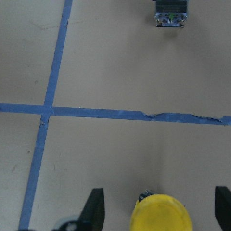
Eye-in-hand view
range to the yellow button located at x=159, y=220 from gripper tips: 2.6 cm.
